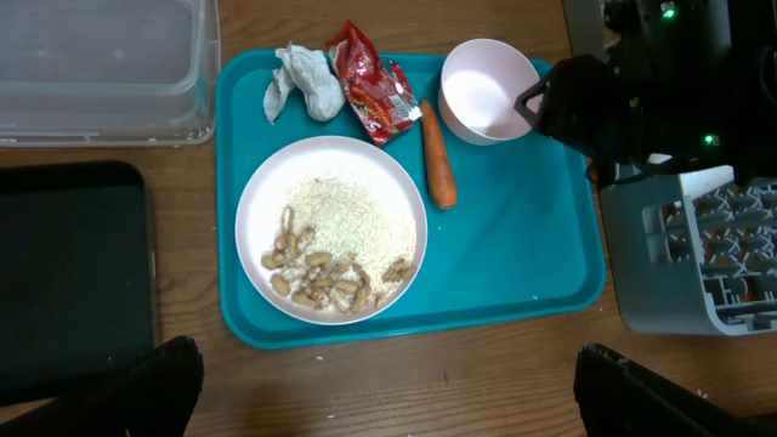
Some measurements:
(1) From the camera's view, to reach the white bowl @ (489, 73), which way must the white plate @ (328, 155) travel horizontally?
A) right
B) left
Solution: A
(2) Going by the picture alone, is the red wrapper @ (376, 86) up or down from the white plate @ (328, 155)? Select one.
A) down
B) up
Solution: B
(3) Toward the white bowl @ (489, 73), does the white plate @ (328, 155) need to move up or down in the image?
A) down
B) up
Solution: B
